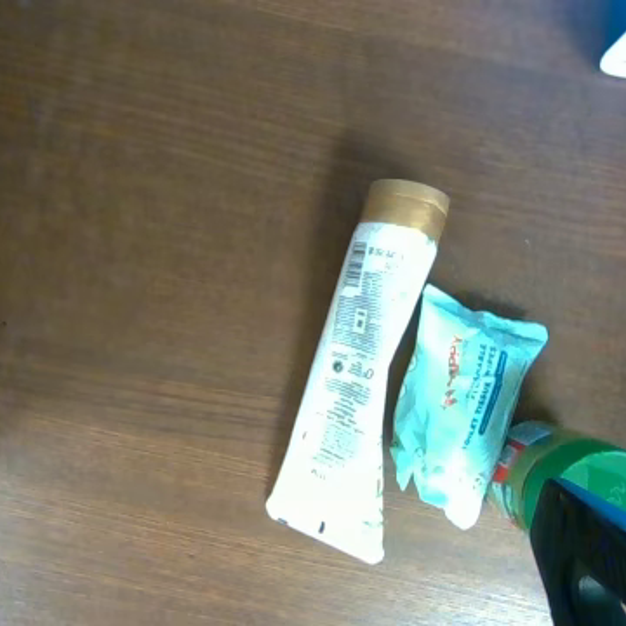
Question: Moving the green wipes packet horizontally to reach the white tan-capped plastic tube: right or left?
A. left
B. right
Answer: A. left

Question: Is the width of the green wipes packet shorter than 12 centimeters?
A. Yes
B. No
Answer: A. Yes

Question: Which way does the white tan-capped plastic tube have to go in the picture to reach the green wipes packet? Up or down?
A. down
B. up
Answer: B. up

